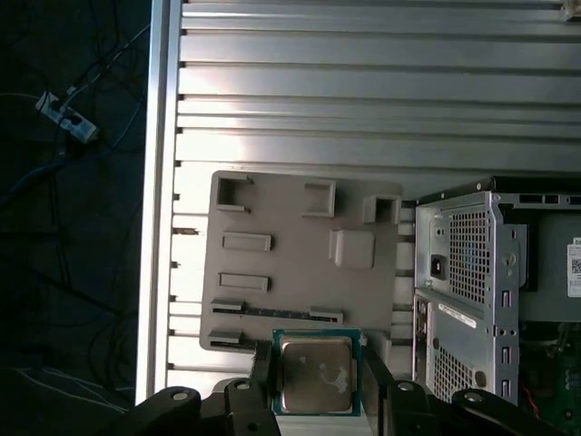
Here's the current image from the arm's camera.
1. For the log: distance between the spot at pixel x=231, y=62 and the spot at pixel x=98, y=275?
(A) 109.4 cm
(B) 215.1 cm
A
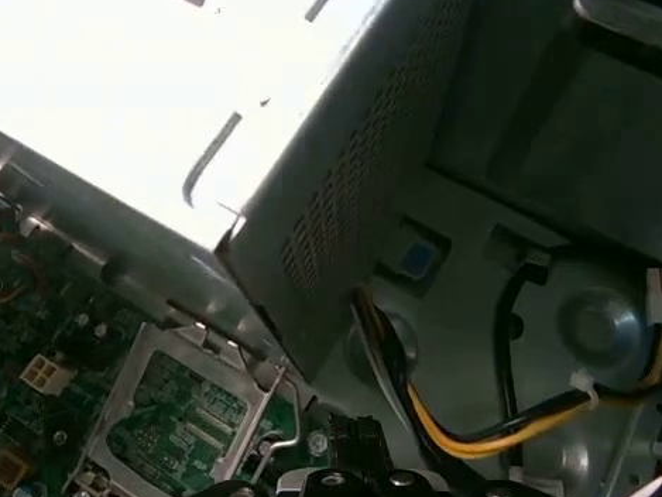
2. For the log: distance between the spot at pixel x=312, y=466 and the spot at pixel x=624, y=477?
(A) 3.3 cm
(B) 1.9 cm
(C) 5.9 cm
(D) 10.3 cm
D
